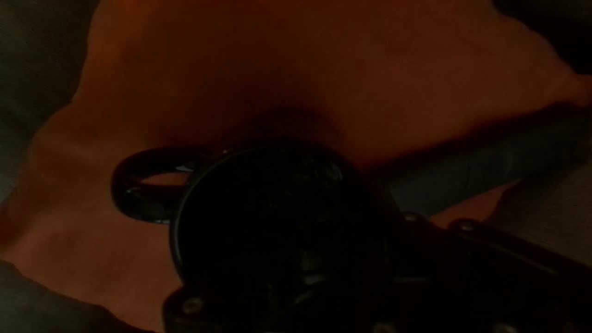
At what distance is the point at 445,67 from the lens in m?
0.217

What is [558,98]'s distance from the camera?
249 millimetres

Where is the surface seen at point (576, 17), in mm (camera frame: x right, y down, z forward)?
(237, -129, 290)

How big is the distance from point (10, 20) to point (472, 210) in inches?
17.27

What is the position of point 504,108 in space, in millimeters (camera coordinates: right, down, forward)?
(143, -41, 237)

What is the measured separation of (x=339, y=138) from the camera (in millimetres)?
217

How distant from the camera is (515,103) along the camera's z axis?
0.238 meters

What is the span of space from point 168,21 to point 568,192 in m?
0.327

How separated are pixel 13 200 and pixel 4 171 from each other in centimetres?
17.5

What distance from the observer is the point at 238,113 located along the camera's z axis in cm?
21.1

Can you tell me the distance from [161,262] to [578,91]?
326mm

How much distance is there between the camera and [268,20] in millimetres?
200

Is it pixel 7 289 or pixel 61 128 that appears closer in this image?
pixel 61 128

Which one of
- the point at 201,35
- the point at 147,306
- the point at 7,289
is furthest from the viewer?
the point at 7,289

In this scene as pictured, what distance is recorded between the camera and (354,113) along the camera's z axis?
0.218 metres

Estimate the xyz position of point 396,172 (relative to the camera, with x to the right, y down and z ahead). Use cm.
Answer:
(6.4, 0.3, 22.1)

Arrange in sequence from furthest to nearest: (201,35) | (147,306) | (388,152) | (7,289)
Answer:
(7,289), (147,306), (388,152), (201,35)

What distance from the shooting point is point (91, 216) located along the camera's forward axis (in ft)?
0.720

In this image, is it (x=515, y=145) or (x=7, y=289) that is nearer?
(x=515, y=145)

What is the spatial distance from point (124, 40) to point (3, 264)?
37.7 cm

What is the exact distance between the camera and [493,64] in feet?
0.735

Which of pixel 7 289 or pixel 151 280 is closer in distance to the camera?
pixel 151 280

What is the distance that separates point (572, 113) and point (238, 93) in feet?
0.790
